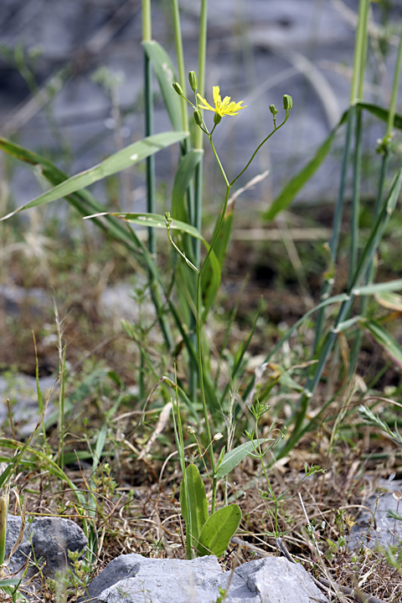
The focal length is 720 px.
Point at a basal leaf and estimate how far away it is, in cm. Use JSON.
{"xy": [193, 502], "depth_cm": 33.7}
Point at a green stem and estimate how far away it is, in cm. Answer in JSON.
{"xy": [336, 229], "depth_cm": 44.1}
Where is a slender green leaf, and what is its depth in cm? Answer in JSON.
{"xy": [194, 233], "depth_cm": 38.7}
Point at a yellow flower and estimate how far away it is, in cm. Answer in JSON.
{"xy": [221, 104], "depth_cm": 30.4}
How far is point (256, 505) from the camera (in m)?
0.386
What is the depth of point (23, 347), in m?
0.582
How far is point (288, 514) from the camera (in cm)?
36.9
